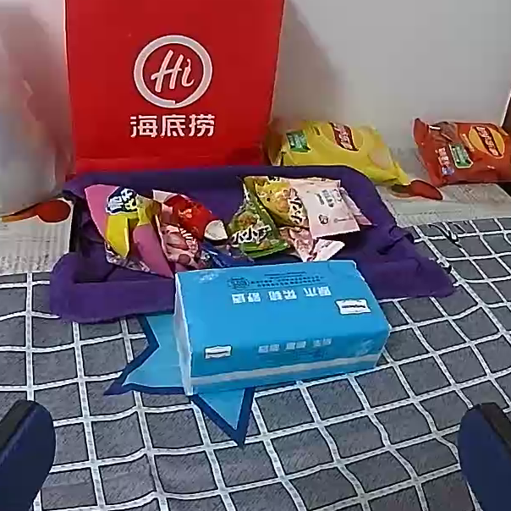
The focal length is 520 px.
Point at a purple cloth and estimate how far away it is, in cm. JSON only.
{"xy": [89, 290], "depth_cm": 41.5}
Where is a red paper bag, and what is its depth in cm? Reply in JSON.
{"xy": [173, 42], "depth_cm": 50.6}
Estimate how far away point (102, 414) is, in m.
0.362
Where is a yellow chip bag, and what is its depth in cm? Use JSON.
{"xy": [315, 141], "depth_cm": 66.1}
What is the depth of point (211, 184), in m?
0.605
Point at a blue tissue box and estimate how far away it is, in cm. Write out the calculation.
Pixel: (287, 321)
Opposite edges: (176, 333), (382, 312)
Apparent size = √((382 − 176)² + (333 − 312)²) = 207 px
Actual size ≈ 15.8 cm
Distance from the camera = focal length × actual size / apparent size = 520 × 15.8 / 207 = 39.7 cm
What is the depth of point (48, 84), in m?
0.589
